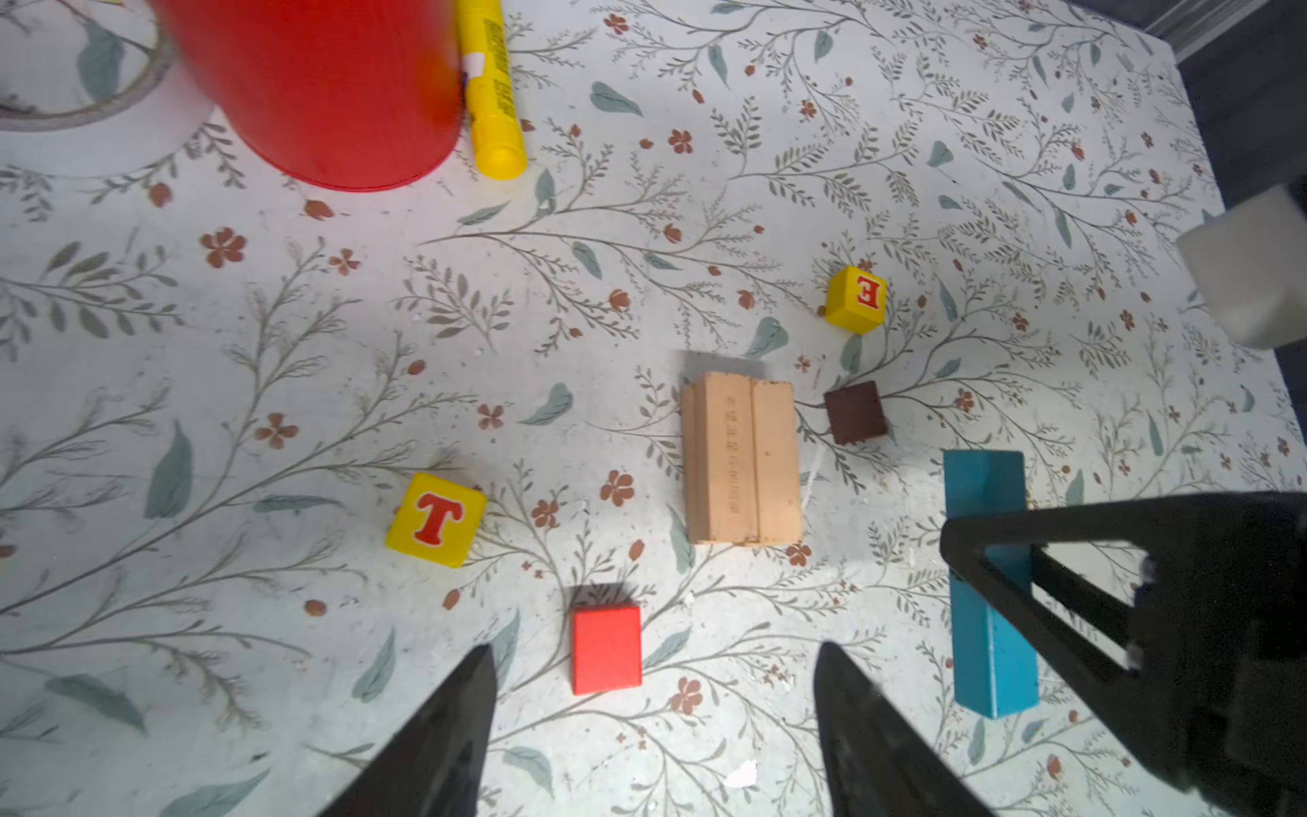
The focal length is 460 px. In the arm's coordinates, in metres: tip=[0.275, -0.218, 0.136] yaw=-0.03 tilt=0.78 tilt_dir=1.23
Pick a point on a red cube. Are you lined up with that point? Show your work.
Red cube: pixel (606, 647)
Where the gripper would land if lowered straight down: (569, 602)
Error right in the picture ≈ 0.014 m
Error up in the picture ≈ -0.016 m
Picture right, in the arm's axes = (cos(yaw), sin(yaw)) = (cos(-0.03), sin(-0.03)) = (1.000, -0.030)
Picture up, in the arm's axes = (-sin(yaw), cos(yaw)) = (0.030, 1.000)
Move = error right × picture right + error up × picture up = 0.014 × (1.000, -0.030) + (-0.016) × (0.030, 1.000) = (0.014, -0.016) m
New position = tip + move = (0.275, -0.218) + (0.014, -0.016) = (0.289, -0.234) m
Distance to move = √(0.014² + (-0.016)²) = 0.021 m
Lined up (within 0.02 m)? 0.021 ≥ 0.02, so no
